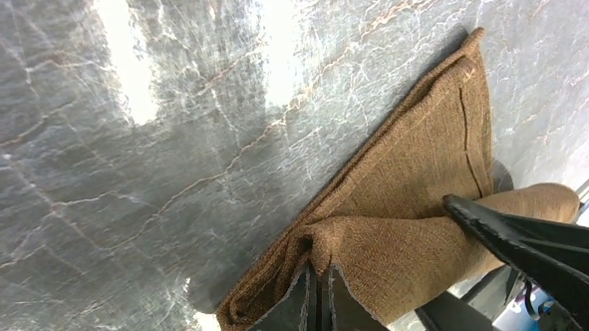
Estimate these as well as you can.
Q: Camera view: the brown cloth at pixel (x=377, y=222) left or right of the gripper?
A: right
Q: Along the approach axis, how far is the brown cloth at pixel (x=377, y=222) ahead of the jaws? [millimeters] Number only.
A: 26
